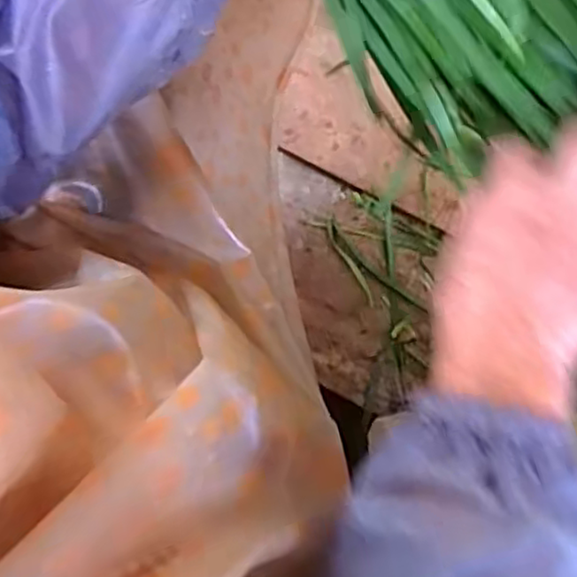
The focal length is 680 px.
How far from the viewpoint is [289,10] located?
1.747ft

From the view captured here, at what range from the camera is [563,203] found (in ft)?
0.981

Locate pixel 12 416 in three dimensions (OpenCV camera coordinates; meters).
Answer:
(-0.080, 0.036, 0.227)

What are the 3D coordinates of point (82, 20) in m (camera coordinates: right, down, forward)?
(-0.093, -0.123, 0.312)

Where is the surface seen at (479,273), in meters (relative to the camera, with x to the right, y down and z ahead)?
(0.089, -0.007, 0.308)

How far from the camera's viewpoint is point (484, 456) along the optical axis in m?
0.268

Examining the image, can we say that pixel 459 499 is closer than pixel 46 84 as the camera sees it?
Yes

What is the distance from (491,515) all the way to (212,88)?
34.1 cm

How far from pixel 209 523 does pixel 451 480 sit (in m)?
0.092

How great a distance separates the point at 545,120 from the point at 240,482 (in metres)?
0.223

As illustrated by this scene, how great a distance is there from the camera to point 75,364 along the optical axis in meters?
0.286

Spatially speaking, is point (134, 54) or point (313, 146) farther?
point (313, 146)

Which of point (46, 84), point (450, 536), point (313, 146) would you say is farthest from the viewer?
point (313, 146)

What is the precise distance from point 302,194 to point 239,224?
0.247 m

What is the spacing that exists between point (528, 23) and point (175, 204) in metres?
0.229

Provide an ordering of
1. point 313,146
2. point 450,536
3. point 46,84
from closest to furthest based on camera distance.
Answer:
1. point 450,536
2. point 46,84
3. point 313,146

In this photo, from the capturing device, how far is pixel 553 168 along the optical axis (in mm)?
312

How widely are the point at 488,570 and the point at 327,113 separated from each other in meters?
0.550

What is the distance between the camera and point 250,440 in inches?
11.82

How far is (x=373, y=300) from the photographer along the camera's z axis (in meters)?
0.715

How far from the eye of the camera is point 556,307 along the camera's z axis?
0.288m

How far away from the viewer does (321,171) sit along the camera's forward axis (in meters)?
0.738

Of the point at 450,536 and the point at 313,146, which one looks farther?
the point at 313,146
